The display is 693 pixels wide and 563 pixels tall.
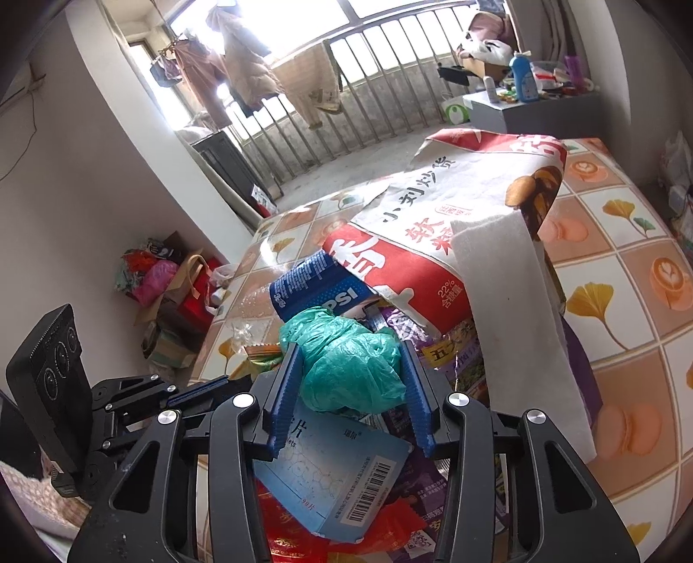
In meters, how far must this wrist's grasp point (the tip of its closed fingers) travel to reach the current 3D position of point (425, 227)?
0.096

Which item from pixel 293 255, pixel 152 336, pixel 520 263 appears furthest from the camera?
pixel 152 336

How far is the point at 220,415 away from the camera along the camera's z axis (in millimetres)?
65

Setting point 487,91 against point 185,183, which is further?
point 185,183

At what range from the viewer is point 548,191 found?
13.4 centimetres

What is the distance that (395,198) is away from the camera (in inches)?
8.09

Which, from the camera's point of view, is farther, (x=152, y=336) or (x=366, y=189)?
(x=152, y=336)

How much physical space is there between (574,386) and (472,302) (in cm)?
8.1

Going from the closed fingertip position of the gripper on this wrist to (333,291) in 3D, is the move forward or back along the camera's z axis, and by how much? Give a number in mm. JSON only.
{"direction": "forward", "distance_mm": 68}

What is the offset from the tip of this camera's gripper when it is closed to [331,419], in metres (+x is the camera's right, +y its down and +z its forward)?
(-0.014, 0.036, 0.004)

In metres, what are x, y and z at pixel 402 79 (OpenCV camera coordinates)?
(0.387, -1.695, 1.648)

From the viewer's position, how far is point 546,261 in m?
0.135

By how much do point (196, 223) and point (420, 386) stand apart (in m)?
1.408

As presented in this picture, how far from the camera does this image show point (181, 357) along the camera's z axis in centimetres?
111.4

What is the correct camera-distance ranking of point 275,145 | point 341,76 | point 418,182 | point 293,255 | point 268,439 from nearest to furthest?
point 268,439
point 418,182
point 293,255
point 341,76
point 275,145

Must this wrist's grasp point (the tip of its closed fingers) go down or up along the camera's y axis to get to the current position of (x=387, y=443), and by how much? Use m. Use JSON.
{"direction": "down", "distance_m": 0.047}

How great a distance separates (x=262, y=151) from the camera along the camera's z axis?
2276 mm

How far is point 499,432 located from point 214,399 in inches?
6.41

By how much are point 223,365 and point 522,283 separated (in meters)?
0.343

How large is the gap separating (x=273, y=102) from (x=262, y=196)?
42.32 inches

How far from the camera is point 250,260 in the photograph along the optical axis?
0.479 m

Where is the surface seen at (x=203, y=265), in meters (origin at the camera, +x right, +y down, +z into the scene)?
(-0.766, -0.116, 1.195)

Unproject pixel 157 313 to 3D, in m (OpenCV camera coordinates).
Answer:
(-0.939, 0.120, 1.014)

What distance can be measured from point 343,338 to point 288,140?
2.570 meters

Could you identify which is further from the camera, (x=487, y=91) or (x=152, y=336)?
(x=152, y=336)

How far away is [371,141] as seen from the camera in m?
2.122

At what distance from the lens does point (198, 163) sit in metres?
1.214
